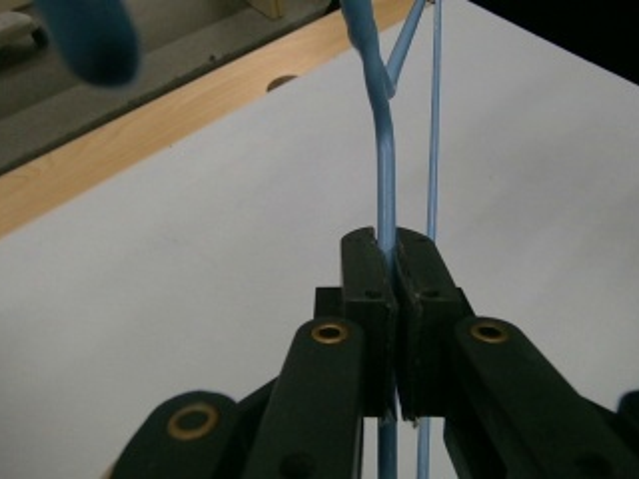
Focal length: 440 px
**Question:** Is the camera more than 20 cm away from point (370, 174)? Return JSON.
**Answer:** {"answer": true}

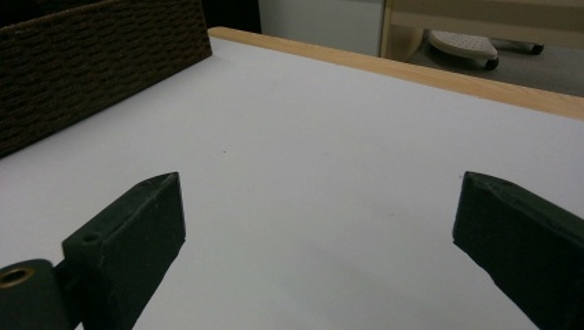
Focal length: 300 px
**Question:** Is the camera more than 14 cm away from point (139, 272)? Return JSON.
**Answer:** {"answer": false}

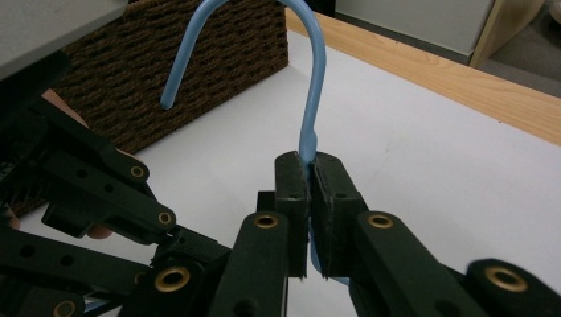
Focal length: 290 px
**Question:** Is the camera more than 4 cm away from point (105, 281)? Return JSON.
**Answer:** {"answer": true}

